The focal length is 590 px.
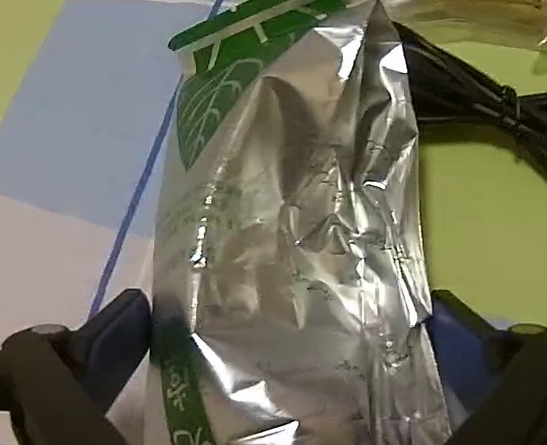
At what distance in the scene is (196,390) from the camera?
129mm

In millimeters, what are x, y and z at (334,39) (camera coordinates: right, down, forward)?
(16, -48, 152)

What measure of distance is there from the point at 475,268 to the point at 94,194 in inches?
5.13

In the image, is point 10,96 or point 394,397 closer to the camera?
point 394,397

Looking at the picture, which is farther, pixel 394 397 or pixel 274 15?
pixel 274 15

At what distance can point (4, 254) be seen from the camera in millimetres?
204

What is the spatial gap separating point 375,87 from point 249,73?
0.033 meters

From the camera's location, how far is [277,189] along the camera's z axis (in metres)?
0.141

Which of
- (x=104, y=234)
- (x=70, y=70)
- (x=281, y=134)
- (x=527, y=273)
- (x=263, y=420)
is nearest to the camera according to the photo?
(x=263, y=420)

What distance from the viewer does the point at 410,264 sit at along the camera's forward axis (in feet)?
0.459

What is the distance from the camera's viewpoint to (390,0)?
0.192m

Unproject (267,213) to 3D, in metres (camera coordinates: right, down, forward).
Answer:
(-0.002, -0.002, 0.139)

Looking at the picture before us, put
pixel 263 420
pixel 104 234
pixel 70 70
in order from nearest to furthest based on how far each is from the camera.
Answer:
pixel 263 420
pixel 104 234
pixel 70 70

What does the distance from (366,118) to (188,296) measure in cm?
6.3

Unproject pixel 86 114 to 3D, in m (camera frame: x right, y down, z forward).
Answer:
(-0.072, -0.041, 0.218)

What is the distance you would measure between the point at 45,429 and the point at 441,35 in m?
0.180

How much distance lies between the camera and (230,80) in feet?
0.504

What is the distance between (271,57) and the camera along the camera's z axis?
152mm

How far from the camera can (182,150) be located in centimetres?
15.5

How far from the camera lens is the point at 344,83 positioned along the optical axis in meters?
0.149

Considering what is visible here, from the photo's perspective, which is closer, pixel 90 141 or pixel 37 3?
pixel 90 141

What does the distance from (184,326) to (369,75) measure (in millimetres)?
80

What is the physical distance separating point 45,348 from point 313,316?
60 mm
